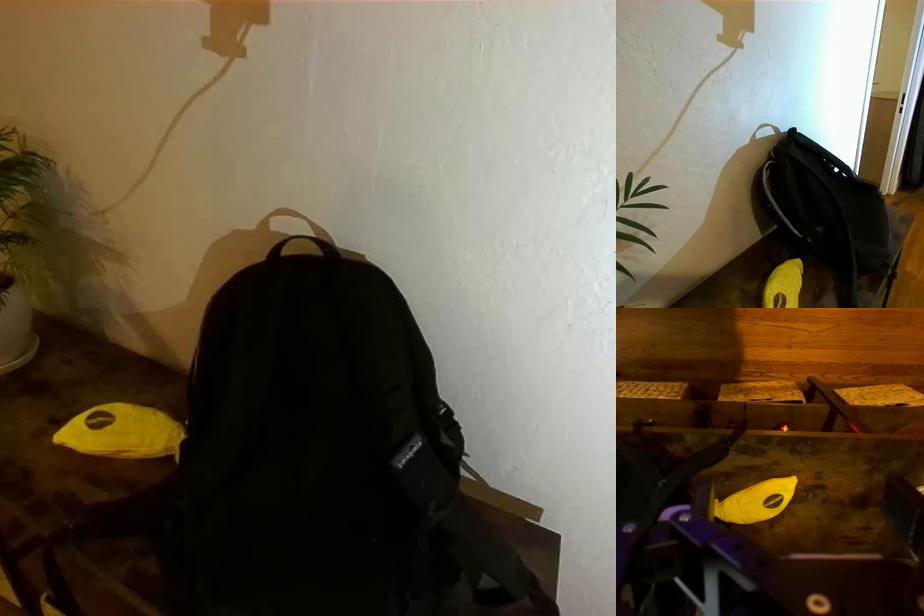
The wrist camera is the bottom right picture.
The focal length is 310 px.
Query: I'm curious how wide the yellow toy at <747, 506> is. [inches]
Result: 3.4 in
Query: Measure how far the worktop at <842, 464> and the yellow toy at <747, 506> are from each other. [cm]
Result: 24.1 cm
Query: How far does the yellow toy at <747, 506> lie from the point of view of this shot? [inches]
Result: 28.6 in
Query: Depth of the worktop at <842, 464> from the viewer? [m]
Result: 0.734 m
